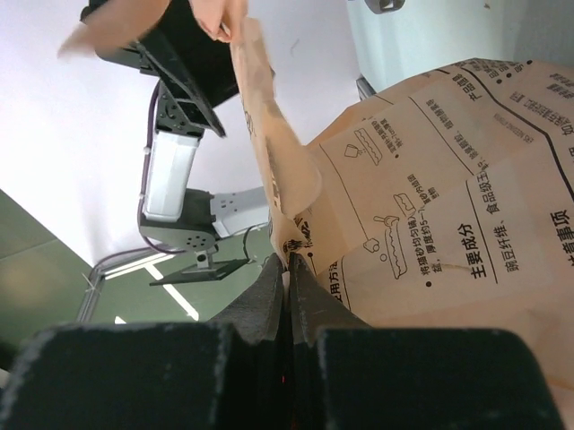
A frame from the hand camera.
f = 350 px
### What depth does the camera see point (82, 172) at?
Point (82, 172) sits about 855 mm away.

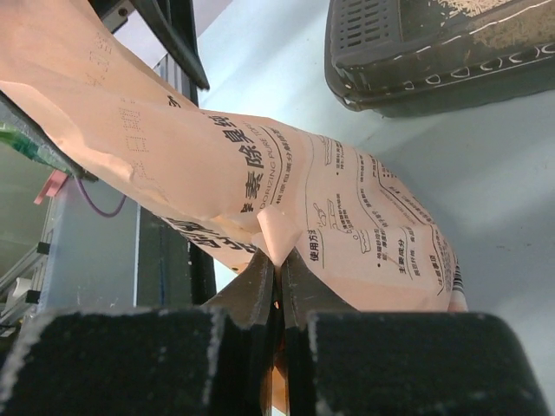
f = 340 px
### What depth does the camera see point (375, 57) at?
Point (375, 57) sits about 256 mm away.

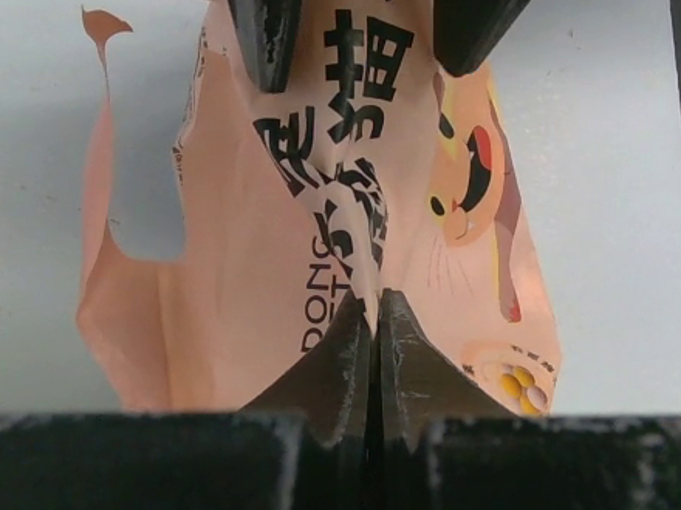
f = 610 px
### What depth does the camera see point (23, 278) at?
Point (23, 278) sits about 292 mm away.

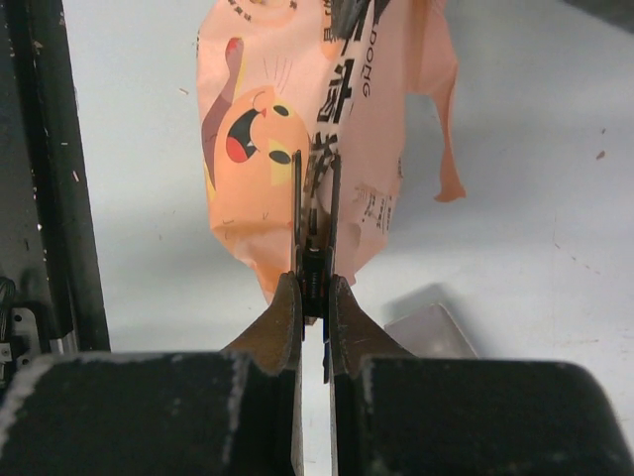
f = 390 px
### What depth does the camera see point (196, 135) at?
Point (196, 135) sits about 312 mm away.

